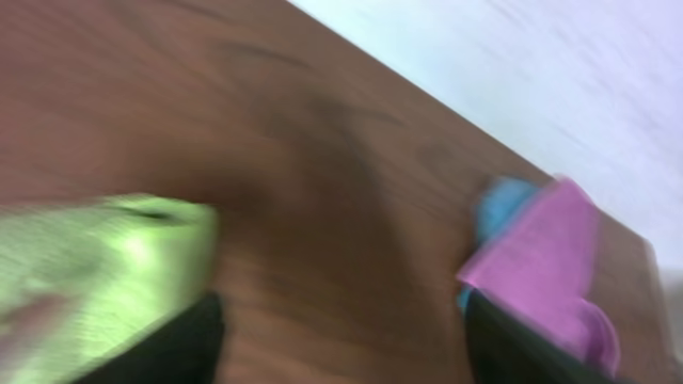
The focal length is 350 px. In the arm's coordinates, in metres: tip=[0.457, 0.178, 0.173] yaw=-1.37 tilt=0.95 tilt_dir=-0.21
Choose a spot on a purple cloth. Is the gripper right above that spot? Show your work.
Purple cloth: at (539, 261)
Going straight down, the gripper lands at: (212, 330)
Offset right in the image ≈ 0.311 m
Offset up in the image ≈ 0.071 m
Image right, in the arm's axes = (cos(yaw), sin(yaw)) = (cos(-1.37), sin(-1.37)) = (0.199, -0.980)
Image up, in the arm's axes = (-sin(yaw), cos(yaw)) = (0.980, 0.199)
Move = offset right × image right + offset up × image up = 0.311 × (0.199, -0.980) + 0.071 × (0.980, 0.199) = (0.131, -0.291) m
Goal = tip + move = (0.457, 0.178) + (0.131, -0.291) = (0.588, -0.113) m
Length of the move = √(0.131² + (-0.291)²) = 0.319 m
Lined up (within 0.02 m)? 0.319 ≥ 0.02, so no
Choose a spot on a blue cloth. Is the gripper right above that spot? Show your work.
Blue cloth: at (502, 208)
Going straight down, the gripper lands at: (212, 330)
Offset right in the image ≈ 0.296 m
Offset up in the image ≈ 0.136 m
Image right, in the arm's axes = (cos(yaw), sin(yaw)) = (cos(-1.37), sin(-1.37)) = (0.199, -0.980)
Image up, in the arm's axes = (-sin(yaw), cos(yaw)) = (0.980, 0.199)
Move = offset right × image right + offset up × image up = 0.296 × (0.199, -0.980) + 0.136 × (0.980, 0.199) = (0.192, -0.263) m
Goal = tip + move = (0.457, 0.178) + (0.192, -0.263) = (0.649, -0.085) m
Length of the move = √(0.192² + (-0.263)²) = 0.326 m
Lined up (within 0.02 m)? 0.326 ≥ 0.02, so no
